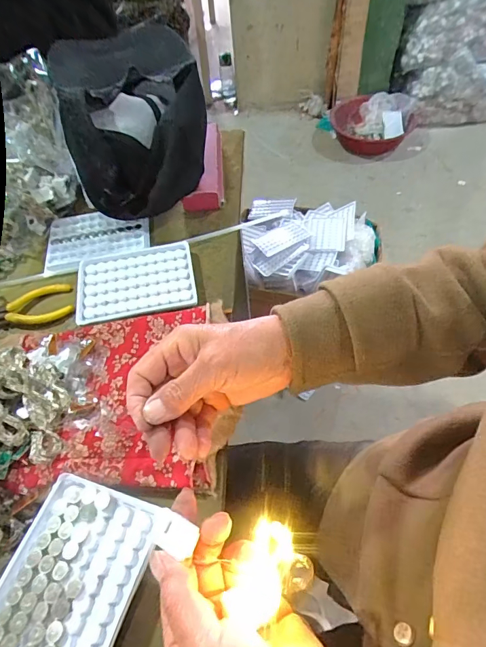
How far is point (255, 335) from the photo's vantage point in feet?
0.898

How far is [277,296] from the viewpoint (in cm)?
94.4

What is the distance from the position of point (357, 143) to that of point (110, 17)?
1.181 meters

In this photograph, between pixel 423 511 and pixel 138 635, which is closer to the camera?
pixel 138 635

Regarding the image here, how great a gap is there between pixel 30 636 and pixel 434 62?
2.008m

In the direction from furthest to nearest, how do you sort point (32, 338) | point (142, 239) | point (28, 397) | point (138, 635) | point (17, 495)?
point (142, 239) → point (32, 338) → point (28, 397) → point (17, 495) → point (138, 635)

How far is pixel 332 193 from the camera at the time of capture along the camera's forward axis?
1615 mm

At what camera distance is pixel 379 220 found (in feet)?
4.848

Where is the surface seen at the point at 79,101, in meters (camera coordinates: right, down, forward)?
(-0.174, -0.237, 0.421)

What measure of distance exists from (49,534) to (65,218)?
37.7 centimetres

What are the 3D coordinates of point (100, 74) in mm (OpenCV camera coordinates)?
(-177, -311, 492)

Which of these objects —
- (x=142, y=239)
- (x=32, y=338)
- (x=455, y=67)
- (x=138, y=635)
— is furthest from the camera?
(x=455, y=67)

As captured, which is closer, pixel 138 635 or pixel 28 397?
pixel 138 635

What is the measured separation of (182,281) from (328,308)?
0.205m

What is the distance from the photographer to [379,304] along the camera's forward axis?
0.286 m

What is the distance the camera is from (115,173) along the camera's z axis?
45.7cm

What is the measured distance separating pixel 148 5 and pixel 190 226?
1528 mm

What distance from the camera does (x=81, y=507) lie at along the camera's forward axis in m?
0.302

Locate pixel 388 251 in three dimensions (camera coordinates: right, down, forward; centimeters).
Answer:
(52.7, -26.2, 143.0)

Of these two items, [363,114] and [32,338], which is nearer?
[32,338]

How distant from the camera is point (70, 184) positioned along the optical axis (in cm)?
50.4

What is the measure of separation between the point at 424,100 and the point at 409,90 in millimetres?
76

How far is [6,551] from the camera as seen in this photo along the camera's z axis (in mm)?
303
